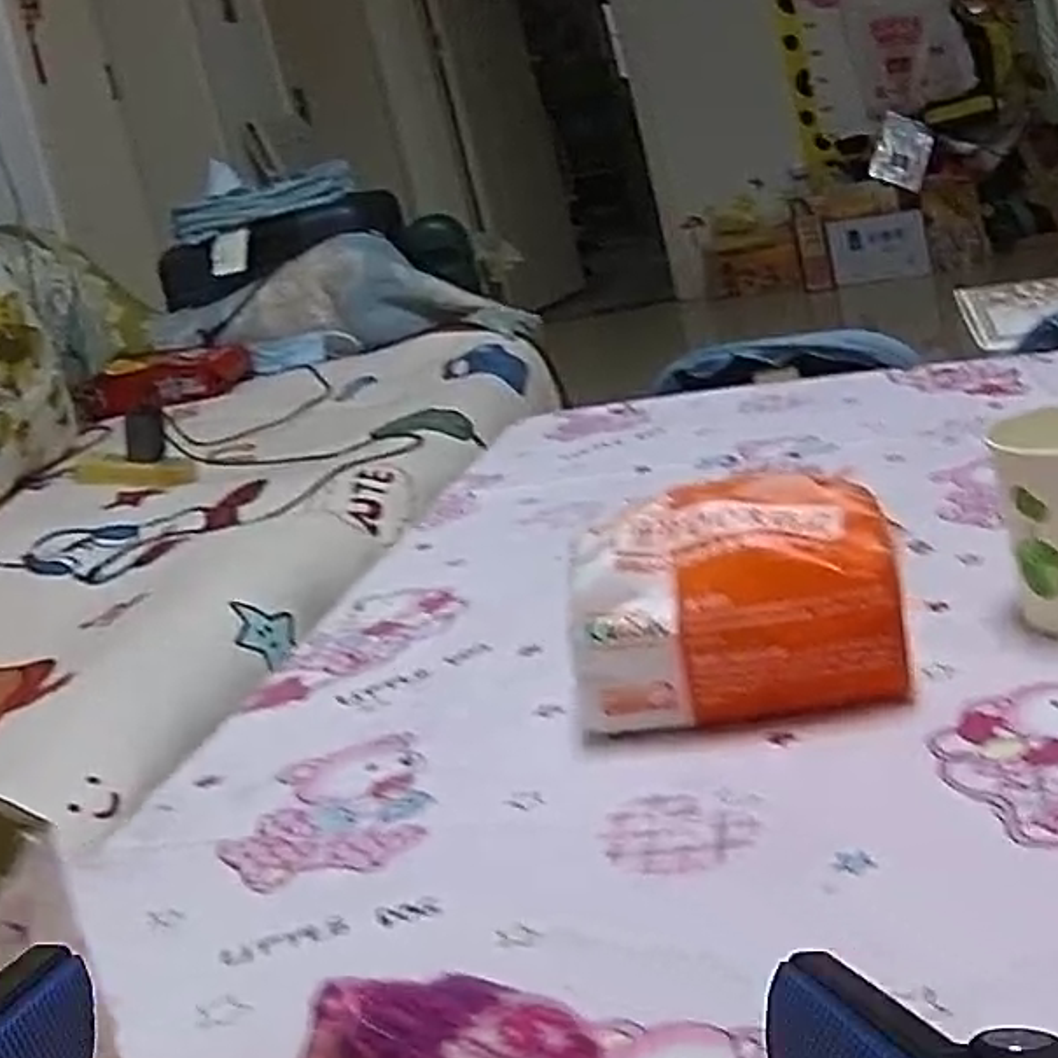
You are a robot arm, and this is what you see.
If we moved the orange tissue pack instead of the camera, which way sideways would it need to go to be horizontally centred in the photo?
left
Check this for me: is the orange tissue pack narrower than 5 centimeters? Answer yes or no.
no
